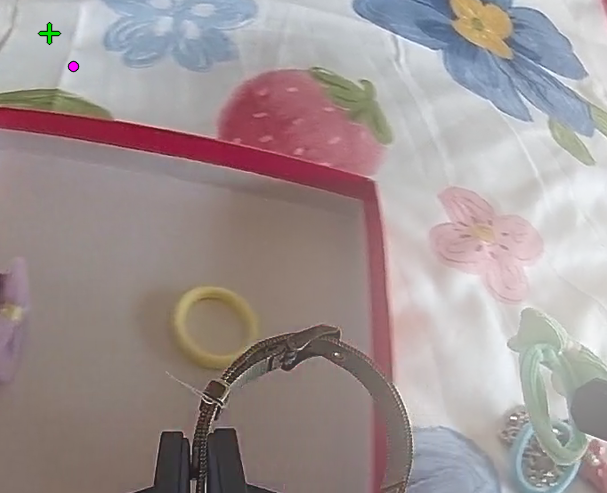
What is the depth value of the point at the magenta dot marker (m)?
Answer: Approx. 0.321m
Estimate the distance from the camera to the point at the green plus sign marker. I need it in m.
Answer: Approx. 0.322m
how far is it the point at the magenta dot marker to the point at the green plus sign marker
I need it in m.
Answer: Approx. 0.034m
